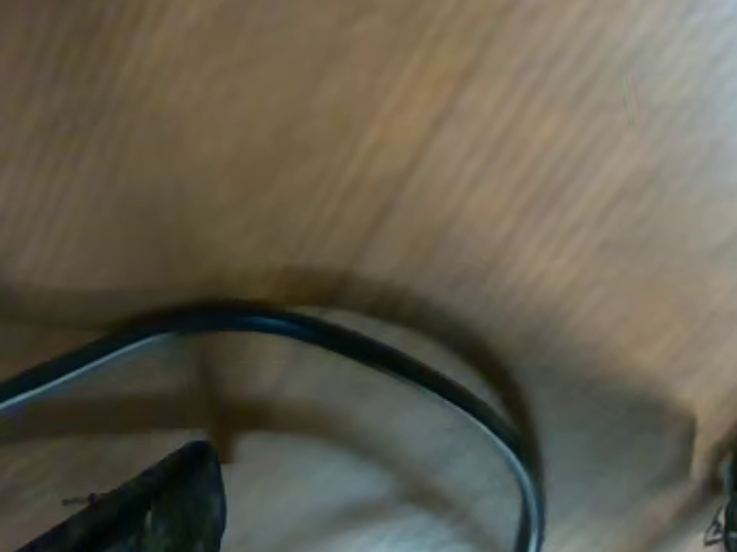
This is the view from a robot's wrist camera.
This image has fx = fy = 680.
camera-to-spot at [234, 376] distance: 10.0cm
camera-to-spot at [448, 145] distance: 8.1cm
camera-to-spot at [576, 389] distance: 9.5cm
camera-to-spot at [603, 506] distance: 10.4cm
camera-to-spot at [616, 183] distance: 8.1cm
camera-to-spot at [311, 219] distance: 8.8cm
